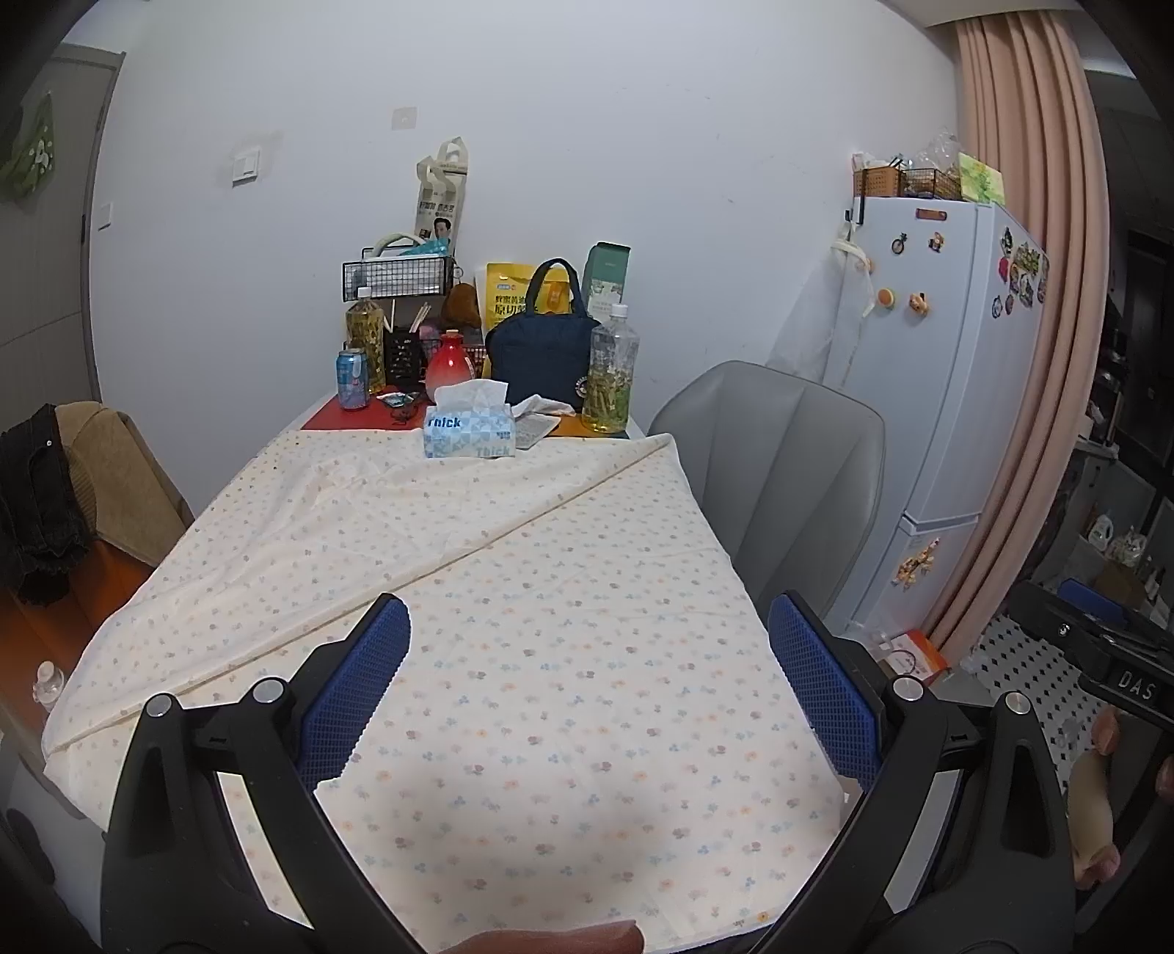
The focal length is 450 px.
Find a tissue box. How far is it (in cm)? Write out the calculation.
Pixel: (454, 432)
Edges: (423, 431), (514, 431)
Span in pixels = 514 − 423 = 91 px
Real span ≈ 13.5 cm
Distance from the camera = focal length × real span / span in pixels = 450 × 13.5 / 91 = 66.8 cm
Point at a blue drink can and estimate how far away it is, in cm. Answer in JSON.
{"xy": [352, 362], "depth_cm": 76.4}
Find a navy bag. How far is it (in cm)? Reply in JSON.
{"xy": [536, 352], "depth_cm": 83.3}
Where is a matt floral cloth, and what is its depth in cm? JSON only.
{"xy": [588, 740], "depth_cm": 28.9}
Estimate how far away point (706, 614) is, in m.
0.43
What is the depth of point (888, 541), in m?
1.04
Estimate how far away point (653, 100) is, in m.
0.90
